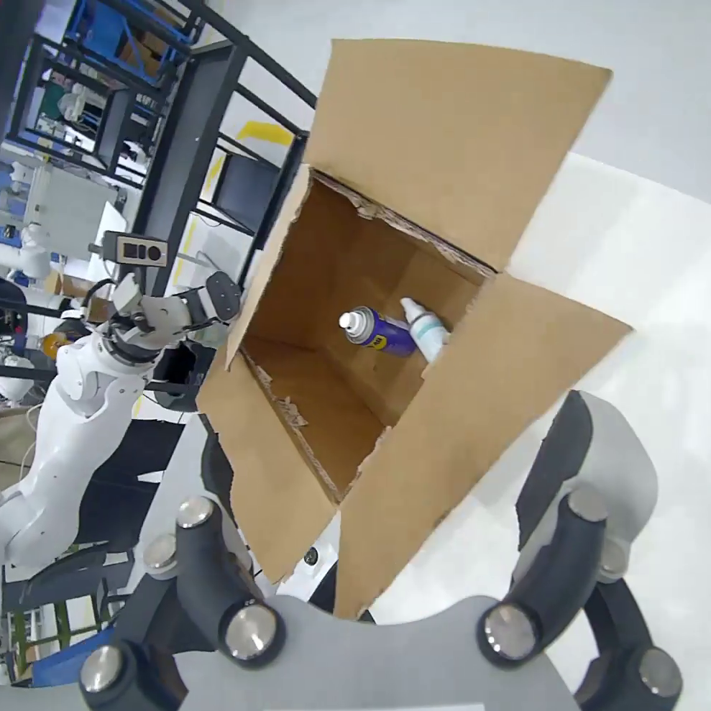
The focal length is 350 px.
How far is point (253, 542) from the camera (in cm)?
36.2
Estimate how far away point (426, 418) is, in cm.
26.0
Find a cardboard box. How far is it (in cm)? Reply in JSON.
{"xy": [456, 138], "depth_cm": 24.8}
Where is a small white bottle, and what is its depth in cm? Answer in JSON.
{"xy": [425, 325], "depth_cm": 39.9}
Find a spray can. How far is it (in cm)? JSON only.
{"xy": [364, 325], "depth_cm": 39.1}
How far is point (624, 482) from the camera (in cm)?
7.6
